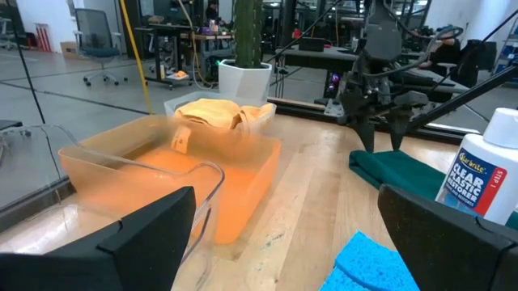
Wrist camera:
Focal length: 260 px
Align with the green cloth at [391, 168]: left or right?
right
How far from the tips of my gripper is the white bottle at [479, 188]? (Unit: centimeters)
22.9 cm
How far must I translate sideways so my jaws align with the translucent orange plastic bin at [189, 144]? (Unit: centimeters)
left by 14.1 cm
